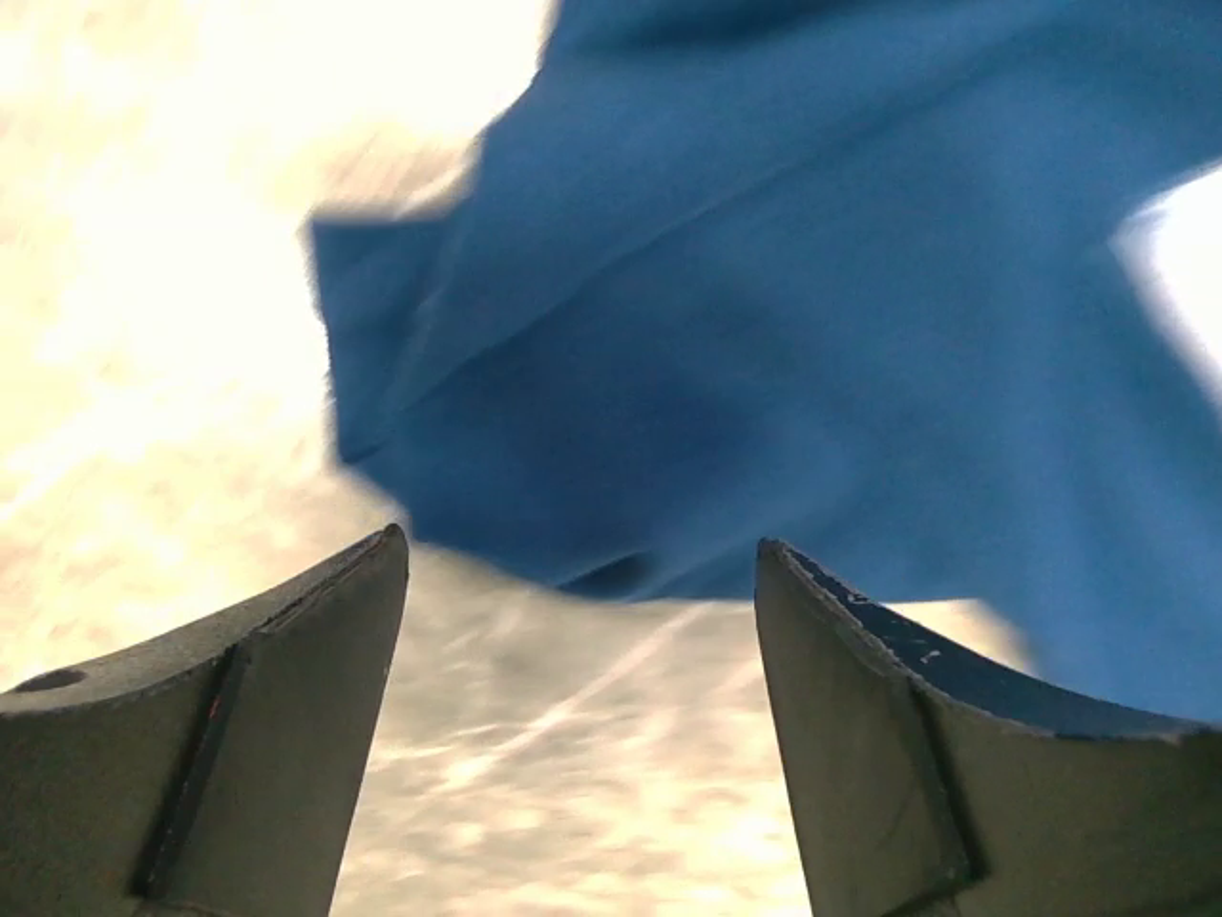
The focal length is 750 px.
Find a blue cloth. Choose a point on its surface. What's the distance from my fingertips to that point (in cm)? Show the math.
Where the fingertips would meet: at (578, 552), depth: about 14.9 cm
Blue cloth: at (774, 272), depth: about 18.0 cm
Forward = object depth - fingertip depth = 18.0 - 14.9 = 3.1 cm
Right of the fingertips: about 4.6 cm
Down from the fingertips: about -6.4 cm
Distance = sqrt(forward^2 + right^2 + down^2) = sqrt(3.1^2 + 4.6^2 + (-6.4)^2) = 8.5 cm
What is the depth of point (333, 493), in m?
0.185
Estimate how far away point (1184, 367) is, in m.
0.210
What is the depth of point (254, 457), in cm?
17.8
